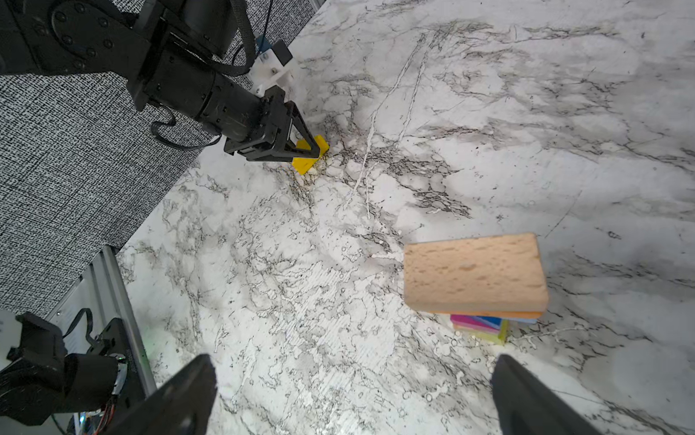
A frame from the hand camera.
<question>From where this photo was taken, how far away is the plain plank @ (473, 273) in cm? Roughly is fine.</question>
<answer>Relative to the camera, the plain plank @ (473, 273) sits at a depth of 13 cm.</answer>
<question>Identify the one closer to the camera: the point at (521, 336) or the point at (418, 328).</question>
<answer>The nearer to the camera, of the point at (521, 336) and the point at (418, 328), is the point at (521, 336).</answer>
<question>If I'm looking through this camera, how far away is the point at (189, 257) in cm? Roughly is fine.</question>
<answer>The z-distance from the camera to the point at (189, 257) is 48 cm.</answer>
